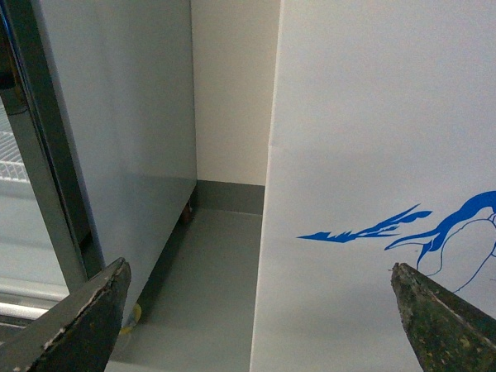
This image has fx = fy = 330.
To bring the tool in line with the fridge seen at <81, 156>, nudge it left.
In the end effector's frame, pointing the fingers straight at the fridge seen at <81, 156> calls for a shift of 0.188 m to the left and 0.079 m down.
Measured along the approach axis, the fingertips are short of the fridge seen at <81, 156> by 0.291 m.
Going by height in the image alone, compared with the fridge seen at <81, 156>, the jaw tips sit lower.
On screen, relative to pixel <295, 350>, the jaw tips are higher.
